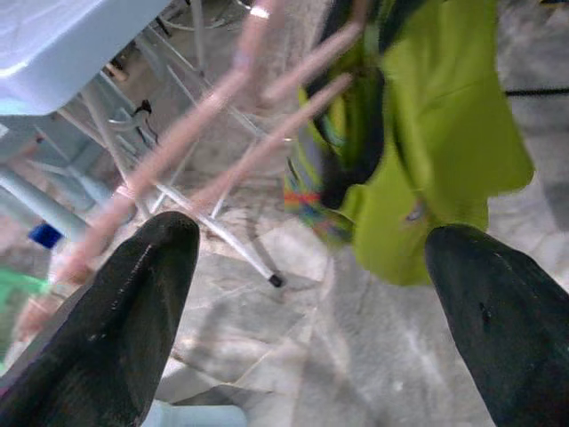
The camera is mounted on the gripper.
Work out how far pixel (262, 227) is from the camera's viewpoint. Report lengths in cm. 109.1 cm
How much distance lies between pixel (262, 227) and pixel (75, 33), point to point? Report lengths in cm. 80.9 cm
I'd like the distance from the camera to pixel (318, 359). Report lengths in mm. 824 mm
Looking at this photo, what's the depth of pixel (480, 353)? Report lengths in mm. 75 mm
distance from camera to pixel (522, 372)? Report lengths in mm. 63 mm
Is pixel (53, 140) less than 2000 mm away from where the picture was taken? yes
